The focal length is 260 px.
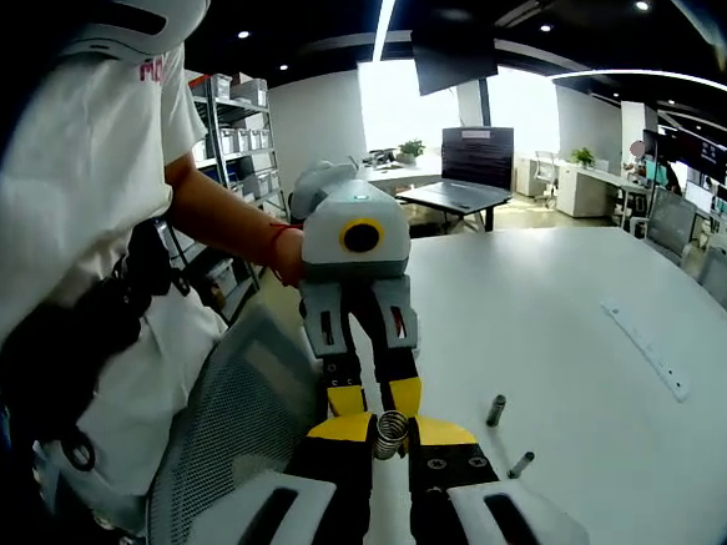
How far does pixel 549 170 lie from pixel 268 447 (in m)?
4.622

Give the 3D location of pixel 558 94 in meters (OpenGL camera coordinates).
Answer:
(3.387, 3.370, -2.993)

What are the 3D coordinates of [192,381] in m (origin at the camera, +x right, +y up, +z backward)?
(-0.178, -0.106, -0.213)

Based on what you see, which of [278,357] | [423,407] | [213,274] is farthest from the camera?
[213,274]

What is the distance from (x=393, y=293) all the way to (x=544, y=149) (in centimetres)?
511.2

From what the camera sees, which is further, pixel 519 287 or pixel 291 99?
pixel 291 99

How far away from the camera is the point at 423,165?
9.063 ft

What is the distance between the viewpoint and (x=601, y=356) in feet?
0.975

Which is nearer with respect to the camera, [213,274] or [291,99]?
[213,274]

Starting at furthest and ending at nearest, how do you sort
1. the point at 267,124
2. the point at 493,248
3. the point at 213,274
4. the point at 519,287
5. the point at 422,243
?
1. the point at 267,124
2. the point at 213,274
3. the point at 422,243
4. the point at 493,248
5. the point at 519,287

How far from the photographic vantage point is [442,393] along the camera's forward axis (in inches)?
12.90

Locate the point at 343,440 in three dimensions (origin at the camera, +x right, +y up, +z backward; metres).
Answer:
(-0.008, -0.060, -0.081)

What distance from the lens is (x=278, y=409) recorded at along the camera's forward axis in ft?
0.999

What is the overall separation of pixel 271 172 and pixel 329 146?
114.2 centimetres

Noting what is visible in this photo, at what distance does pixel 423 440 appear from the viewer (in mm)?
83

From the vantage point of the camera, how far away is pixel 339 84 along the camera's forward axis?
3.275 metres

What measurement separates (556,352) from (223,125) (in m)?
3.294

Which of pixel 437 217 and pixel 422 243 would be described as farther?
pixel 437 217

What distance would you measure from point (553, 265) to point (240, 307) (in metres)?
2.024

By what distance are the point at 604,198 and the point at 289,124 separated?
486.6cm

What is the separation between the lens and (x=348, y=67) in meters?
3.144

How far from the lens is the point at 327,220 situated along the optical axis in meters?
0.159

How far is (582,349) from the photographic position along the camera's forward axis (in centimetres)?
32.3
